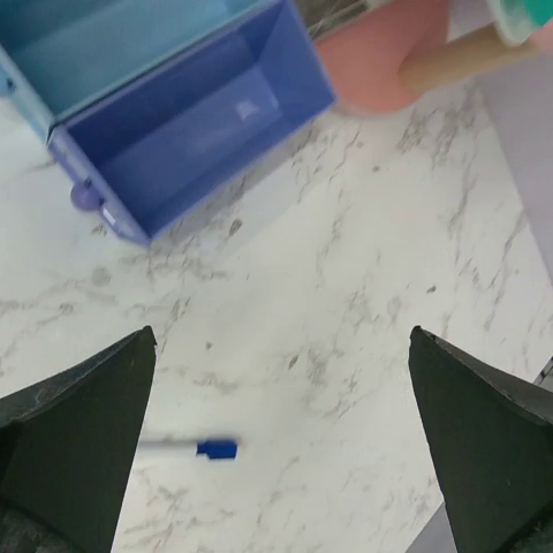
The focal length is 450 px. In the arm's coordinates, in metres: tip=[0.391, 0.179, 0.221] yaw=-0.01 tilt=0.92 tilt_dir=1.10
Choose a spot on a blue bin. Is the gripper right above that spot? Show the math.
Blue bin: pixel (145, 152)
Going straight down, the gripper lands at: (139, 289)
Error right in the image ≈ 0.006 m
Error up in the image ≈ 0.097 m
Image right, in the arm's axes = (cos(yaw), sin(yaw)) = (cos(-0.01), sin(-0.01)) = (1.000, -0.010)
Image up, in the arm's axes = (-sin(yaw), cos(yaw)) = (0.010, 1.000)
Move = error right × image right + error up × image up = 0.006 × (1.000, -0.010) + 0.097 × (0.010, 1.000) = (0.007, 0.097) m
Target = tip + move = (0.391, 0.179) + (0.007, 0.097) = (0.398, 0.276) m
Distance to move = √(0.007² + 0.097²) = 0.097 m
Lined up (within 0.02 m)? 0.097 ≥ 0.02, so no
